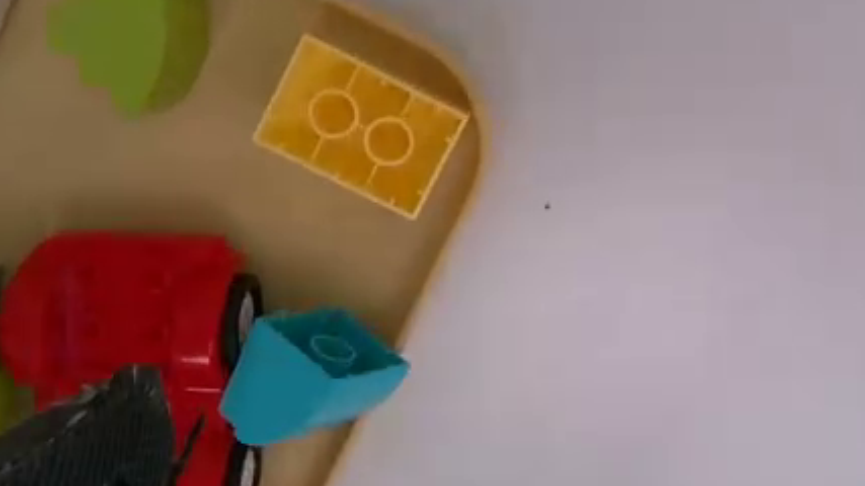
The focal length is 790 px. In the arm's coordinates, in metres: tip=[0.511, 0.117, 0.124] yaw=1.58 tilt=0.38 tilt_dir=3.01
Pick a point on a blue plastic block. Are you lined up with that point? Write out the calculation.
Blue plastic block: pixel (315, 371)
Going straight down, the gripper lands at: (526, 203)
Offset right in the image ~ -0.056 m
Offset up in the image ~ -0.036 m
Image right, in the arm's axes = (cos(yaw), sin(yaw)) = (cos(1.58), sin(1.58)) = (-0.009, 1.000)
Image up, in the arm's axes = (-sin(yaw), cos(yaw)) = (-1.000, -0.009)
Move = offset right * image right + offset up * image up = -0.056 * (-0.009, 1.000) + (-0.036) * (-1.000, -0.009) = (0.037, -0.056) m
Target = tip + move = (0.511, 0.117) + (0.037, -0.056) = (0.548, 0.061) m
Distance to move = sqrt(0.037**2 + (-0.056)**2) = 0.067 m
Lined up (within 0.02 m)? 0.067 >= 0.02, so no
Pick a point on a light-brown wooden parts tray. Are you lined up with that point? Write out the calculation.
Light-brown wooden parts tray: pixel (43, 158)
Going straight down, the gripper lands at: (526, 203)
Offset right in the image ~ -0.141 m
Offset up in the image ~ 0.016 m
Image right, in the arm's axes = (cos(yaw), sin(yaw)) = (cos(1.58), sin(1.58)) = (-0.009, 1.000)
Image up, in the arm's axes = (-sin(yaw), cos(yaw)) = (-1.000, -0.009)
Move = offset right * image right + offset up * image up = -0.141 * (-0.009, 1.000) + 0.016 * (-1.000, -0.009) = (-0.015, -0.141) m
Target = tip + move = (0.511, 0.117) + (-0.015, -0.141) = (0.496, -0.024) m
Distance to move = sqrt((-0.015)**2 + (-0.141)**2) = 0.142 m
Lined up (within 0.02 m)? 0.142 >= 0.02, so no
